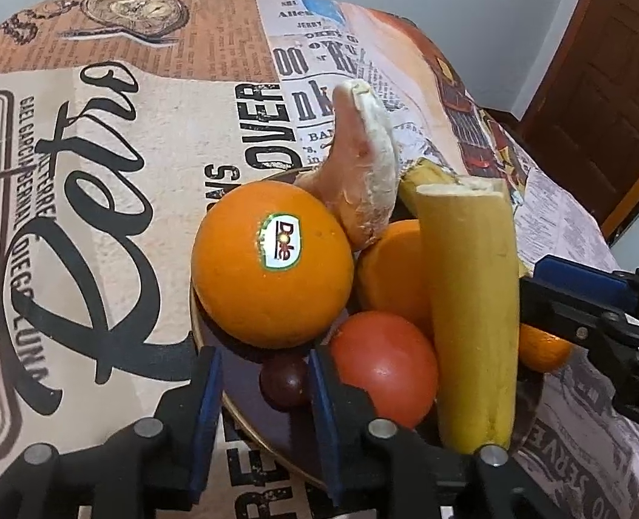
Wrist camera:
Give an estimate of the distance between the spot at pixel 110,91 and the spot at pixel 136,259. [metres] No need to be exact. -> It's about 0.16 meters.
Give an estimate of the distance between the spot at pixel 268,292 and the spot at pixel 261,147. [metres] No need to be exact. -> It's about 0.17 meters.
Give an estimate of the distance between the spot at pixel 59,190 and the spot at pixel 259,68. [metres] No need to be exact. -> It's about 0.23 meters.
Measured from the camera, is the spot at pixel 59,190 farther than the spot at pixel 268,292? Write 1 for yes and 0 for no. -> 1
